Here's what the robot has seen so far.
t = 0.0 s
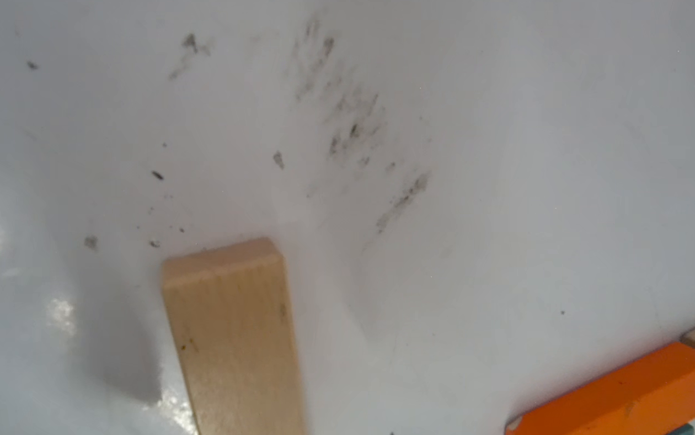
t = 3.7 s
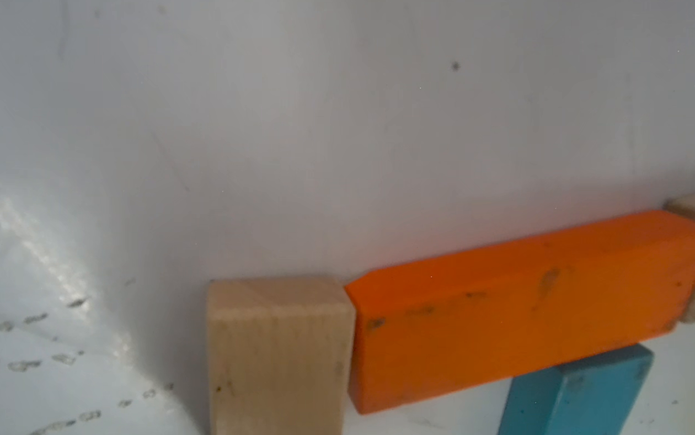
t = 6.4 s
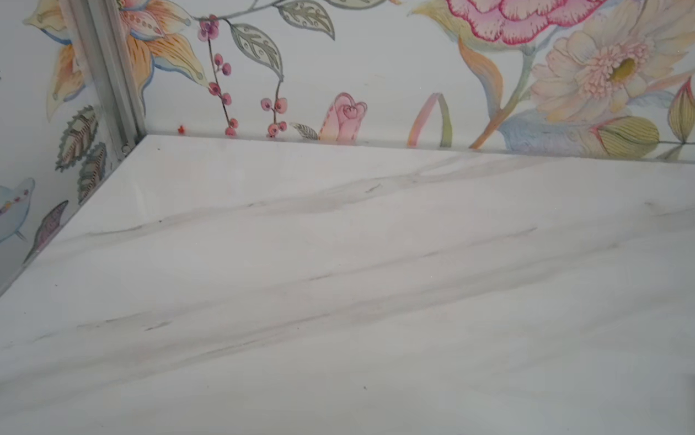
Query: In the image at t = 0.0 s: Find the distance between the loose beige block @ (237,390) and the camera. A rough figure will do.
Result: Looks like 4 inches.
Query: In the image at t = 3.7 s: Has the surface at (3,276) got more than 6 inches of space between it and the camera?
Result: No
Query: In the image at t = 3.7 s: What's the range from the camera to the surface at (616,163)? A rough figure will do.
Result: Depth: 4 inches.
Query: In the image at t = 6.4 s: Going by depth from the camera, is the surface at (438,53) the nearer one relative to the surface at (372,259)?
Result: No
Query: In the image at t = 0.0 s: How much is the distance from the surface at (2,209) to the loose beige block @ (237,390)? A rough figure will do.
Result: The distance is about 3 inches.
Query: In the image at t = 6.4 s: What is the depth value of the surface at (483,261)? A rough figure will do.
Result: Approximately 12 inches.
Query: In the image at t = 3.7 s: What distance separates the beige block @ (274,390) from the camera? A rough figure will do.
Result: It's 3 inches away.
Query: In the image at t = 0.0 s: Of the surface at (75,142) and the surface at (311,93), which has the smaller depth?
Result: The surface at (75,142) is closer to the camera.
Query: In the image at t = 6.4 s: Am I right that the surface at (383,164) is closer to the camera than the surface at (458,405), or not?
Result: No
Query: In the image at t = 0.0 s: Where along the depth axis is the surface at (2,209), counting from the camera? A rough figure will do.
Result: It's about 3 inches away.
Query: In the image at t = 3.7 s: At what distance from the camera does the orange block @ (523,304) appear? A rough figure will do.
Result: 4 inches or so.
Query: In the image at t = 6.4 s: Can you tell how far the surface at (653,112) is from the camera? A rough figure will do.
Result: Looks like 19 inches.
